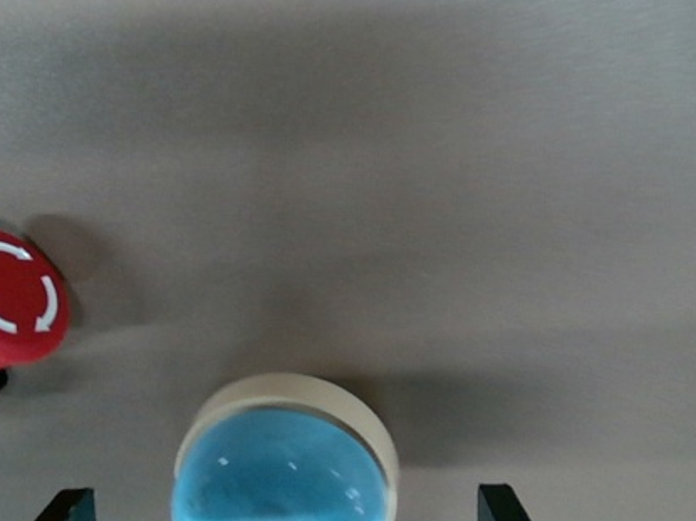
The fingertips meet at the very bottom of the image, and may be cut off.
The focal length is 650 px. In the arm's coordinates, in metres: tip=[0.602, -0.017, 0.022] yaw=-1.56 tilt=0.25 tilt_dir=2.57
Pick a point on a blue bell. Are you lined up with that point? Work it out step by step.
Blue bell: at (284, 503)
Spot straight below the gripper: (286, 498)
Error right in the picture ≈ 0.001 m
Error up in the picture ≈ 0.002 m
Picture right, in the arm's axes = (cos(yaw), sin(yaw)) = (cos(-1.56), sin(-1.56)) = (0.011, -1.000)
Picture up, in the arm's axes = (-sin(yaw), cos(yaw)) = (1.000, 0.011)
Move = error right × picture right + error up × picture up = 0.001 × (0.011, -1.000) + 0.002 × (1.000, 0.011) = (0.002, -0.001) m
New position = tip + move = (0.602, -0.017) + (0.002, -0.001) = (0.604, -0.018) m
Length of the move = √(0.002² + (-0.001)²) = 0.002 m
Lined up (within 0.02 m)? 0.002 < 0.02, so yes
